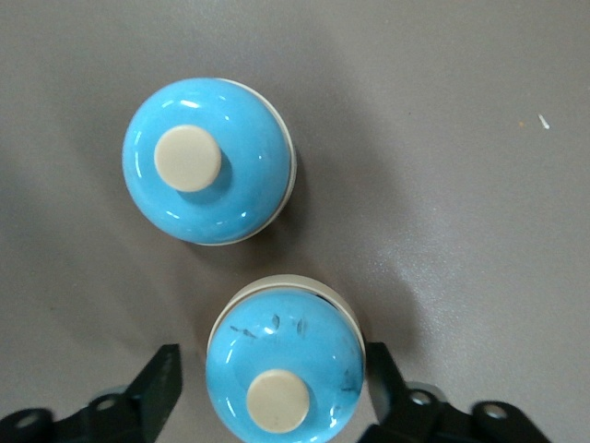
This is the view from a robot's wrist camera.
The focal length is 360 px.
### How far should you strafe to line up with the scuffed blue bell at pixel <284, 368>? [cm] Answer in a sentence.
Taken left-right from the claw, the scuffed blue bell at pixel <284, 368> is located 0.6 centimeters right.

